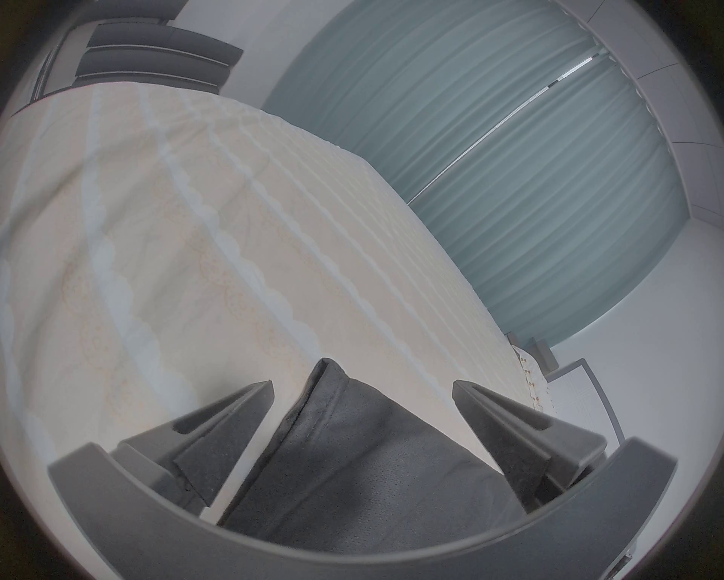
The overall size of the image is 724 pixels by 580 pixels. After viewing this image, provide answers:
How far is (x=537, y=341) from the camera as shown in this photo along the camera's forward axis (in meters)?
1.347

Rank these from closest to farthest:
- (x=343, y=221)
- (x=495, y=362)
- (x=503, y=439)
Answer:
(x=503, y=439)
(x=343, y=221)
(x=495, y=362)

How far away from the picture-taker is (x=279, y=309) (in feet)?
0.414

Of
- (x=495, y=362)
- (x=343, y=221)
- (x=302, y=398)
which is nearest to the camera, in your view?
(x=302, y=398)

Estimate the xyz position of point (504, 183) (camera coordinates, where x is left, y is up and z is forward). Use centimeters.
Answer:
(-92.6, 69.0, 98.7)

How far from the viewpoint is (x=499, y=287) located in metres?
1.272

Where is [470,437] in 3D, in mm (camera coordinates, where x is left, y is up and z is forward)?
(-143, -191, 196)

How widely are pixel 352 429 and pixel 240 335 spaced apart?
0.085 metres

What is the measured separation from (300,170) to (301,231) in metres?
0.164

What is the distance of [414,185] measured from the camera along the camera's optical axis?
47.16 inches

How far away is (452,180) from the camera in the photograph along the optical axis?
110.4 cm

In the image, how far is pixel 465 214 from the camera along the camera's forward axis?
1.159 metres

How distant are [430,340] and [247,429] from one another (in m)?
0.246

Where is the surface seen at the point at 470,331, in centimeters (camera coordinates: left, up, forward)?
(-27.7, -10.3, 44.9)

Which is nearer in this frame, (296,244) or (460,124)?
(296,244)

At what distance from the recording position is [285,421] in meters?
0.087

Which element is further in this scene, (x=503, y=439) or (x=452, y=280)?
(x=452, y=280)

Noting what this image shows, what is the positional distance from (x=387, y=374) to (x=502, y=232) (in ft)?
4.644

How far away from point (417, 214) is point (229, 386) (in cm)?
139.3

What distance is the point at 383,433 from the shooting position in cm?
11.2

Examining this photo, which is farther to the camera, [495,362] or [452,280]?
[452,280]

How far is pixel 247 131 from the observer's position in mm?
235
